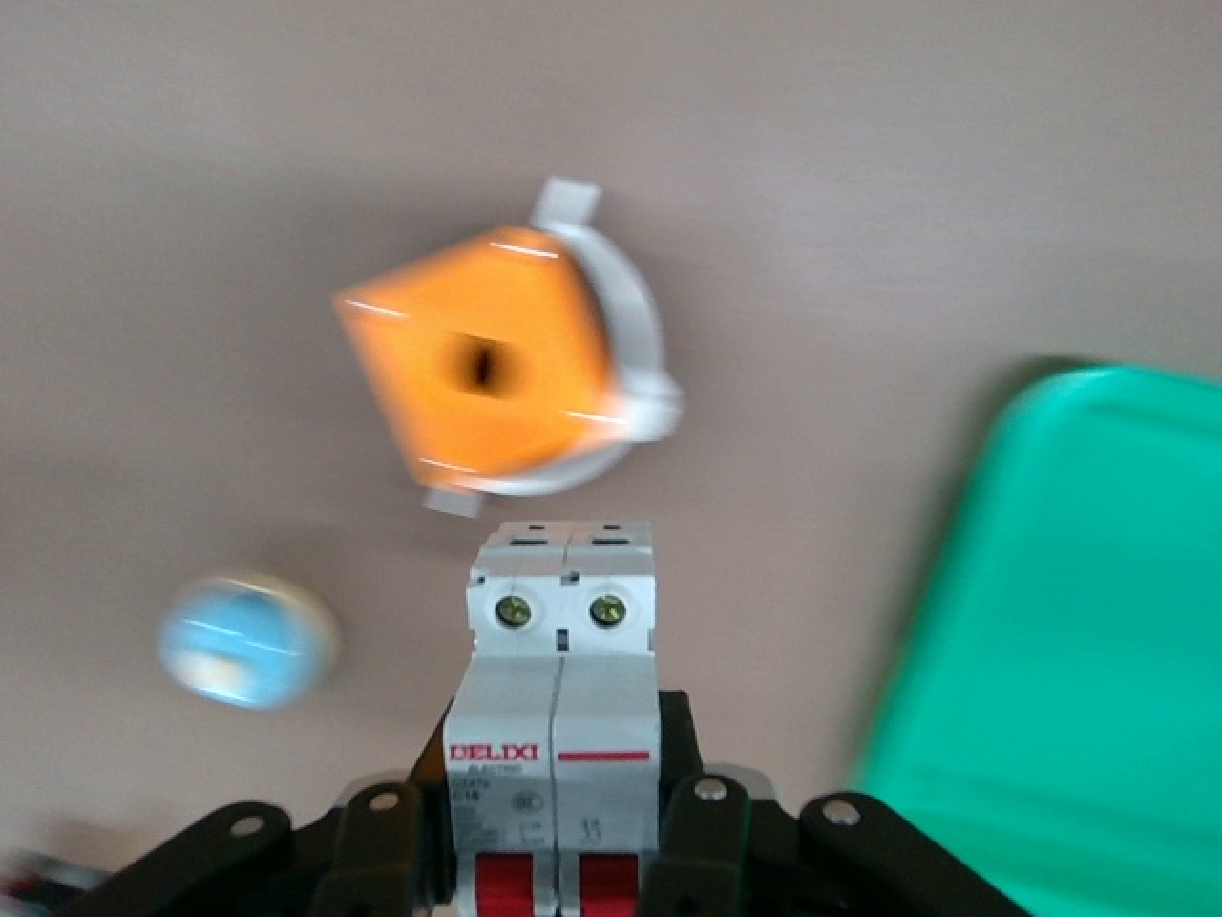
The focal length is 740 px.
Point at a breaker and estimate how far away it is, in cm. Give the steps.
Pixel: (554, 725)
Opposite edges: (447, 719), (659, 719)
Span in pixels = 659 - 447 = 212 px
True span ~ 3.7 cm
Distance = focal length * true span / span in pixels = 740 * 3.7 / 212 = 12.9 cm
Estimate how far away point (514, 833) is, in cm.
13.0
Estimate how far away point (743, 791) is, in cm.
11.6
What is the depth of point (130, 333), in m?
0.34
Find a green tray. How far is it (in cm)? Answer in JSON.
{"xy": [1045, 740], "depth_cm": 36.4}
